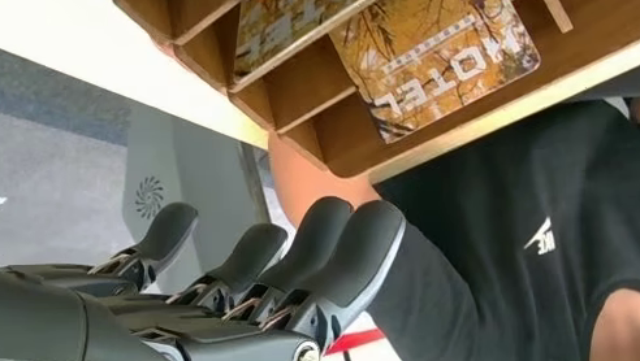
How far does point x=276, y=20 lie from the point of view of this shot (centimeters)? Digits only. 14.2
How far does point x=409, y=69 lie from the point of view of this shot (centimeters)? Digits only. 17.7
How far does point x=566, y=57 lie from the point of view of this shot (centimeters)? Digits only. 18.0
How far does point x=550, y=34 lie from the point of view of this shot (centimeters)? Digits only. 18.3
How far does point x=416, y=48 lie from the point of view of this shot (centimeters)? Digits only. 17.6
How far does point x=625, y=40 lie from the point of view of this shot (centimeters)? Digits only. 17.3
